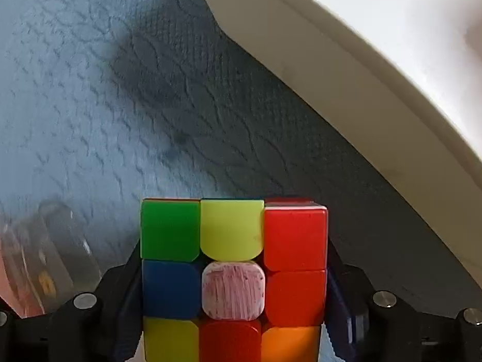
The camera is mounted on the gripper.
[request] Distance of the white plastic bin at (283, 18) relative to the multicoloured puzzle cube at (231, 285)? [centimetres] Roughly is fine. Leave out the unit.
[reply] 8
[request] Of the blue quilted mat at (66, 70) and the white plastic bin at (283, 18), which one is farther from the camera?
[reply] blue quilted mat
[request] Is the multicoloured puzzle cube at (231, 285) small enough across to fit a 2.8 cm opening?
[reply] yes
